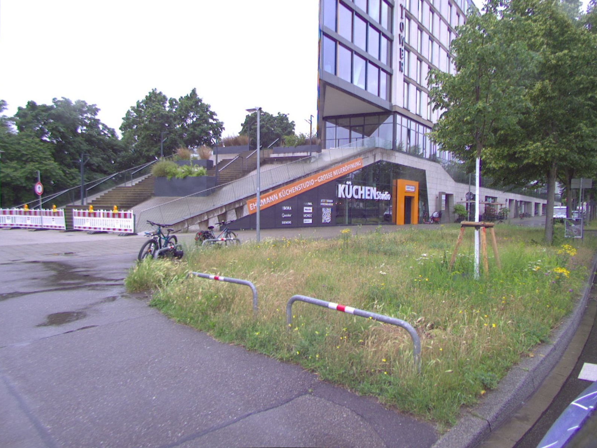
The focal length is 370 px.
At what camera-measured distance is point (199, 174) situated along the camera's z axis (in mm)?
22268

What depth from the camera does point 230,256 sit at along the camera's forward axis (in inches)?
298

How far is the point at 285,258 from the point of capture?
8.26 m

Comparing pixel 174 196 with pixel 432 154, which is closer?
pixel 174 196

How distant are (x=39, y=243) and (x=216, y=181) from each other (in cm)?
1304

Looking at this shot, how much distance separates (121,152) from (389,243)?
40540 millimetres

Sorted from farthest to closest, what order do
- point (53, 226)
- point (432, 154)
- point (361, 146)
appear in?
point (432, 154) > point (361, 146) > point (53, 226)

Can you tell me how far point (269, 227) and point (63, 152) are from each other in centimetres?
3124

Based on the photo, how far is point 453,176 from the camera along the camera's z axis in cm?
4549

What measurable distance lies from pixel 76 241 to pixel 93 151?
35483 mm

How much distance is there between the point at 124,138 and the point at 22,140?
11.7m

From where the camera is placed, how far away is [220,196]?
21.7 meters

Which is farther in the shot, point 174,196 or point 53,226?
point 174,196

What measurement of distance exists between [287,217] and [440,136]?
17048mm

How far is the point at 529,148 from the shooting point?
44.3 ft

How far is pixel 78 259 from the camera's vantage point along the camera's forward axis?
909cm

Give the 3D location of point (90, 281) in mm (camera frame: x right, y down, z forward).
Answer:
(-3824, 1015, 6671)

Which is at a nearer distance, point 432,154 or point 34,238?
point 34,238

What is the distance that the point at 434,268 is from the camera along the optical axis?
6402 mm

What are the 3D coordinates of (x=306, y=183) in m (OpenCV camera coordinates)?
(0.56, -2.60, 24.72)

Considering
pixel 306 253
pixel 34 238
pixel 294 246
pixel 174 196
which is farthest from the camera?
pixel 174 196

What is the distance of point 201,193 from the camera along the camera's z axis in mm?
22106

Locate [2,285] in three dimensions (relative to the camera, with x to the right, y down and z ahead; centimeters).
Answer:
(-507, 101, 619)
